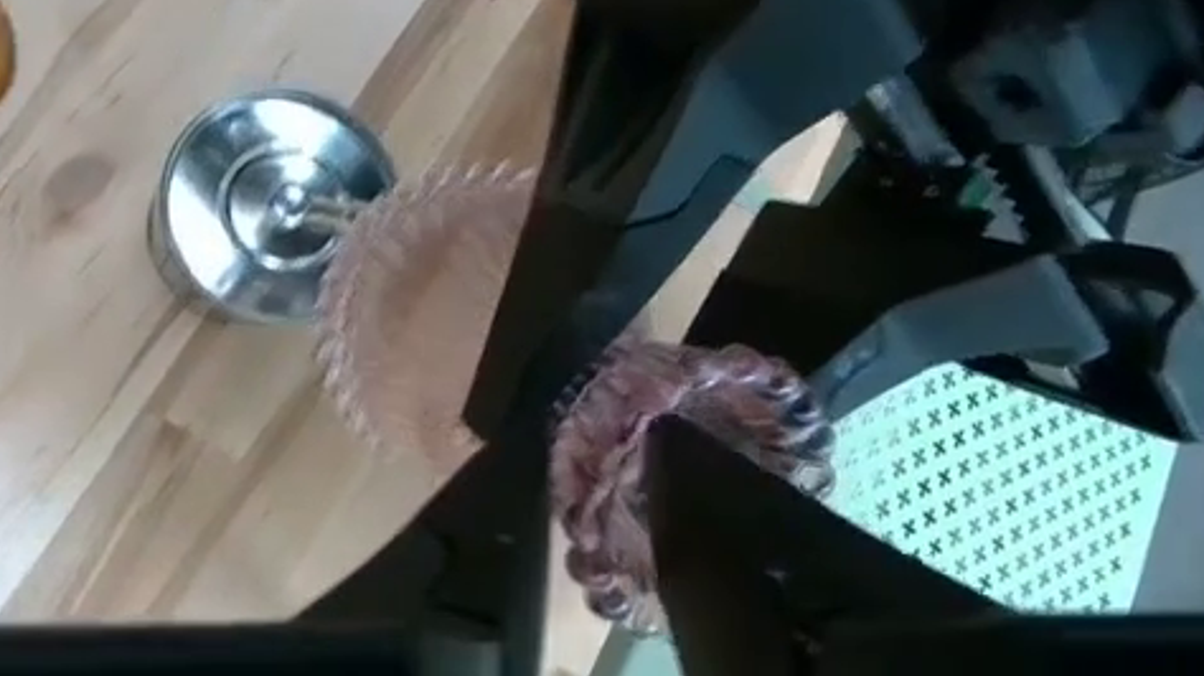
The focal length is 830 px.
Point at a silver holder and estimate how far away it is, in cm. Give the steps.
Pixel: (275, 174)
Endpoints: (198, 303), (323, 100)
Apparent size = √((323 − 198)² + (303 − 100)²) = 238 px
Physical size ≈ 7.6 cm
Distance from the camera = focal length × physical size / apparent size = 830 × 7.6 / 238 = 26.5 cm
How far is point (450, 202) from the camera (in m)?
0.147
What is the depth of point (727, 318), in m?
0.145
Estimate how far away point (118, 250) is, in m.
0.319
